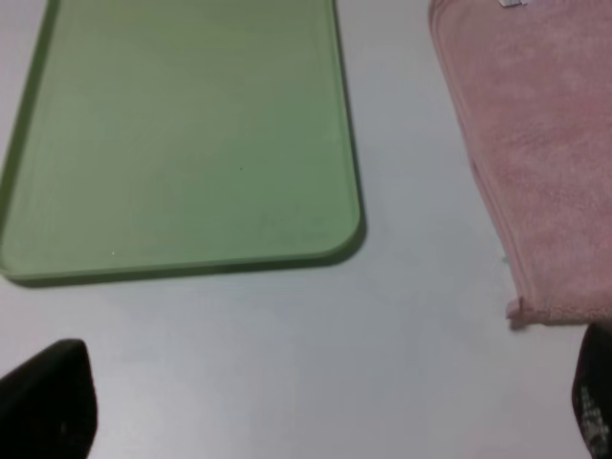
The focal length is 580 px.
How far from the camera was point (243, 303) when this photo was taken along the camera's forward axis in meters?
0.371

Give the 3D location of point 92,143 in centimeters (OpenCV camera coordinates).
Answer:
(-16.1, -6.3, 44.5)

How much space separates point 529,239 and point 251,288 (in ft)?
0.579

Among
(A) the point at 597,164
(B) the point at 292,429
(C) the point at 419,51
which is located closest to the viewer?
(B) the point at 292,429

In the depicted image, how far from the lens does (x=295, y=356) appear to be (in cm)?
35.2

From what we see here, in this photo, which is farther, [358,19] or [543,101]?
[358,19]

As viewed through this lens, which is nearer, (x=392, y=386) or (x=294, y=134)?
(x=392, y=386)

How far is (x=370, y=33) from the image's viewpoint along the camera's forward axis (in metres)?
0.503

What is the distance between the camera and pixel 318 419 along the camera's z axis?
332 millimetres

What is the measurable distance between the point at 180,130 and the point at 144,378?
0.193 metres

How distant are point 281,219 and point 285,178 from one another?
0.117 feet

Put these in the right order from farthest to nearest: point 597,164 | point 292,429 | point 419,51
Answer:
1. point 419,51
2. point 597,164
3. point 292,429

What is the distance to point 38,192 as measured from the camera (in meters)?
0.422

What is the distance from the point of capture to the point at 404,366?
346 mm

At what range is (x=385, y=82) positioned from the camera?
1.547ft

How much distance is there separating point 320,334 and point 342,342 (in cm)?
1.4

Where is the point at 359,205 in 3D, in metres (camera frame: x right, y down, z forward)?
(0.038, -0.015, 0.402)

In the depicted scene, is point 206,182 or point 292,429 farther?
point 206,182

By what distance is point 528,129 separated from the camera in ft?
1.331

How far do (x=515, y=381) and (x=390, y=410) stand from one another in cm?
7.5

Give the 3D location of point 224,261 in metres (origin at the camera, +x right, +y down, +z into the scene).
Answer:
(-0.053, 0.023, 0.386)

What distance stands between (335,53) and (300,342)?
0.255m

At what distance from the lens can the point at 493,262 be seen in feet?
1.251
